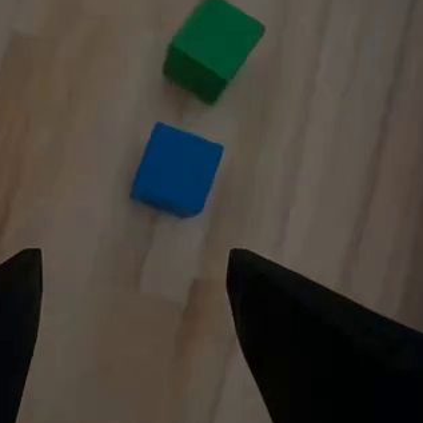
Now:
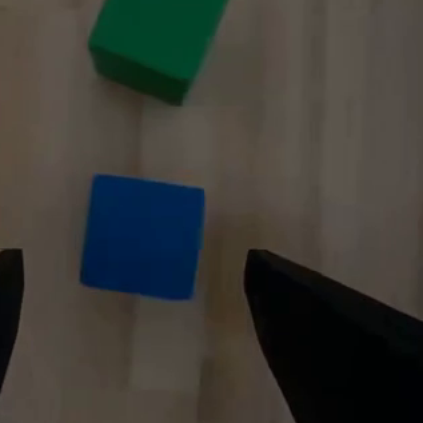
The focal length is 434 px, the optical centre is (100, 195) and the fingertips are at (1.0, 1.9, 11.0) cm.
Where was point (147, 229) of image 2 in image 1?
[183, 161]
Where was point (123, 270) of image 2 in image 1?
[162, 183]
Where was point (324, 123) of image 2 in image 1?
[307, 132]
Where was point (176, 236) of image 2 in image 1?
[201, 168]
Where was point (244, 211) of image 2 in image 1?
[244, 177]
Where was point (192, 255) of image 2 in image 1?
[209, 181]
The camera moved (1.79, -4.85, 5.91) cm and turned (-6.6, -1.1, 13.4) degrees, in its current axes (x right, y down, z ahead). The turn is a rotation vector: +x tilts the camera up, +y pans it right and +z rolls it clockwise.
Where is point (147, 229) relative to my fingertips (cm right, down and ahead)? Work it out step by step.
Same point in image 1: (183, 161)
Lens distortion: small
Corrected for the turn = (183, 161) rotated by (6.6, 1.1, -13.4) degrees = (177, 90)
Parallax in y = 90 - 229 = -139 px
Pixels from centre = 90 - 195 = -105 px
Depth = (focal length * move down - pixels from centre * move ahead) / parallax = (434 * (-4.85) - (-105) * 5.91) / (-139) = (-2104.9 - (-620.55)) / (-139) = -1484.35 / (-139) = 10.7 cm
Right of the camera = (x - centre x) * depth / focal length = (147 - 100) * 10.7 / 434 = 1.2 cm
Down from the camera = (y - centre y) * depth / focal length = (229 - 195) * 10.7 / 434 = 0.8 cm
From the fingertips = (right, down, depth) - fingertips = (1.2, 0.8, 10.7) - (1.0, 1.9, 11.0) = (0.2, -1.1, -0.3) cm
Between the fingers? maybe
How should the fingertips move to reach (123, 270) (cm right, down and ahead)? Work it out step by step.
Same point in image 1: (162, 183)
Lens distortion: small
Corrected for the turn = (162, 183) rotated by (6.6, 1.1, -13.4) degrees = (161, 118)
Parallax in y = 118 - 270 = -152 px
Pixels from centre = 118 - 195 = -77 px
Depth = (focal length * move down - pixels from centre * move ahead) / parallax = (434 * (-4.85) - (-77) * 5.91) / (-152) = (-2104.9 - (-455.07)) / (-152) = -1649.83 / (-152) = 10.9 cm
Right of the camera = (x - centre x) * depth / focal length = (123 - 100) * 10.9 / 434 = 0.6 cm
Down from the camera = (y - centre y) * depth / focal length = (270 - 195) * 10.9 / 434 = 1.9 cm
From the fingertips = (right, down, depth) - fingertips = (0.6, 1.9, 10.9) - (1.0, 1.9, 11.0) = (-0.4, 0.0, -0.1) cm
Between the fingers? yes
